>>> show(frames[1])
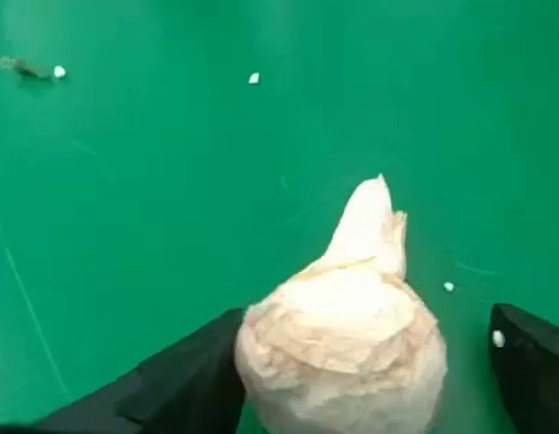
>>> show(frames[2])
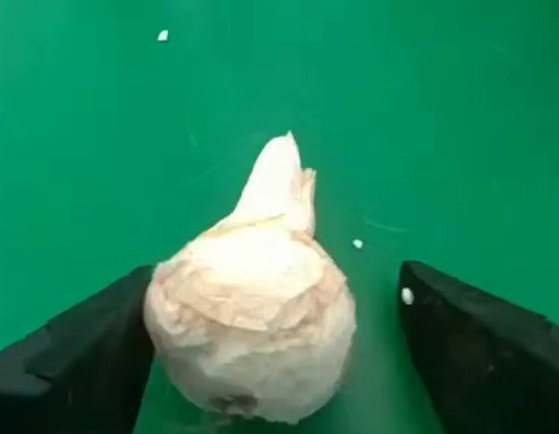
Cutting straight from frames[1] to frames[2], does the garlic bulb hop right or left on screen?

Left.

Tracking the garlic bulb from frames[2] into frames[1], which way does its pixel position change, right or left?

Right.

